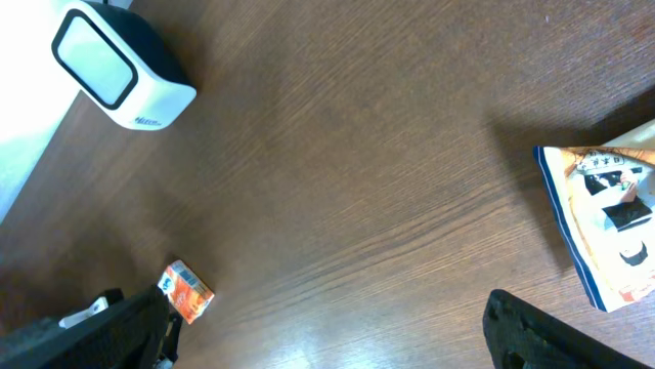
To move the snack bag near (599,178) to the centre of the picture, should it be slid right or left?
Answer: Left.
Where, left or right, would the snack bag near (599,178) be in a top-bottom flipped copy of the picture?
Answer: Right.
In the camera view, is neither 'the gripper is right of the small orange tissue pack near (189,293)' nor 'the small orange tissue pack near (189,293) is left of the gripper' false?
Answer: Yes.
Suppose the robot wants the small orange tissue pack near (189,293) to leave its view as fast as possible. Should it rotate the camera left or right?
Answer: Right.
